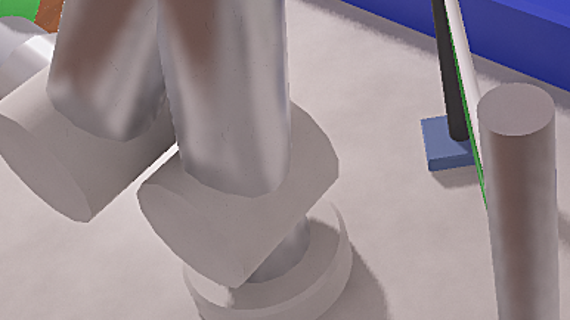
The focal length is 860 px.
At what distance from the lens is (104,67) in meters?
0.505

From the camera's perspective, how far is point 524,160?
0.292 metres

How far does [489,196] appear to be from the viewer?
0.318 meters

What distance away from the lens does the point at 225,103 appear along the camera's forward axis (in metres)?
0.500

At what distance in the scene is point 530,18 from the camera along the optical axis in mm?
737

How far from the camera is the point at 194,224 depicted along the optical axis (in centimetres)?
58.6
